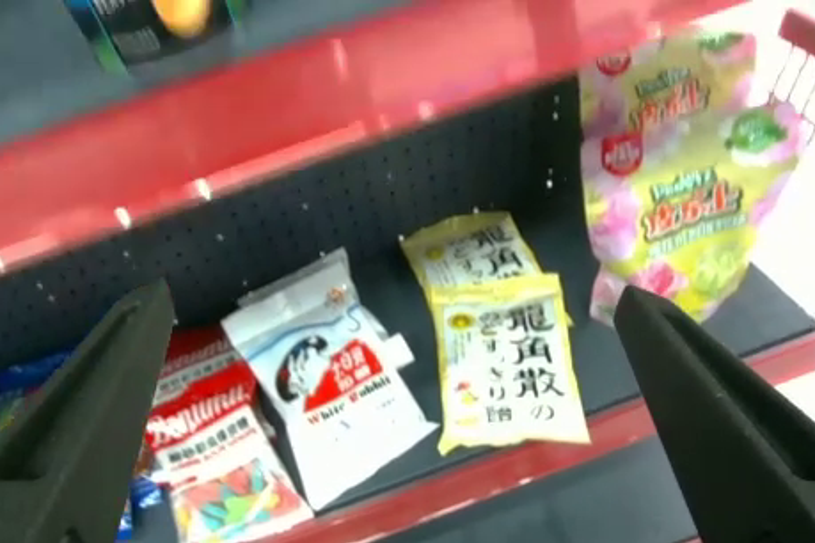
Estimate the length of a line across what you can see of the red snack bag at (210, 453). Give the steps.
True span ≈ 15.6 cm
Edge pixels: (184, 393), (248, 540)
Apparent span = √((248 − 184)² + (540 − 393)²) = 160 px
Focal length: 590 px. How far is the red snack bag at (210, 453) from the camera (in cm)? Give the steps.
Distance from the camera = focal length × true span / apparent span = 590 × 15.6 / 160 = 57.5 cm
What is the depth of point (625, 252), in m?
0.507
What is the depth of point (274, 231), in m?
0.630
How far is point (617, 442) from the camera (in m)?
0.537
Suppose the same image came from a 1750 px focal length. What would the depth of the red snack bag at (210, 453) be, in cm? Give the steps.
Distance from the camera = focal length × true span / apparent span = 1750 × 15.6 / 160 = 170.6 cm
